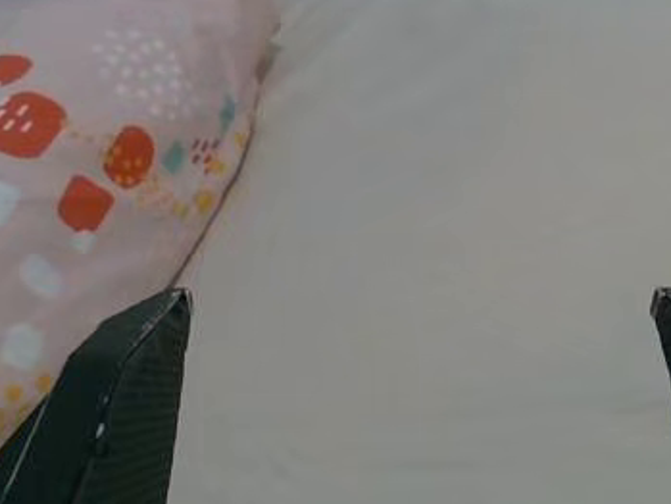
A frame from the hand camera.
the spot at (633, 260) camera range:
315 mm
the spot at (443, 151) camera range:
420 mm
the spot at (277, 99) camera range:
522 mm
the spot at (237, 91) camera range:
536 mm
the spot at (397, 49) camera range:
526 mm
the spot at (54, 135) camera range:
388 mm
